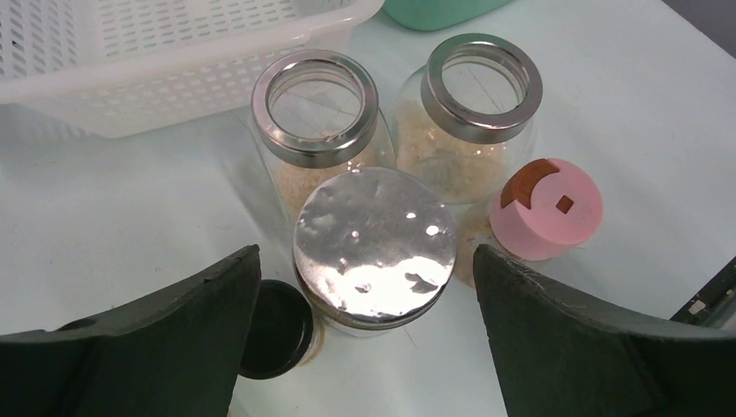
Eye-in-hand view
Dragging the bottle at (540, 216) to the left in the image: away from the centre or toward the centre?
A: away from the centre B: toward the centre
B
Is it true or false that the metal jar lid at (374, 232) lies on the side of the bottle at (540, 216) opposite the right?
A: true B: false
A
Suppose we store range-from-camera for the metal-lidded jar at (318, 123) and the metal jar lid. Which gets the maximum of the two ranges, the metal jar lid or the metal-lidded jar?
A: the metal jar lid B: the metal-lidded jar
B
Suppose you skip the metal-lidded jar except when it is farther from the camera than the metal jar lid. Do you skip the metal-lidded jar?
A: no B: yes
A
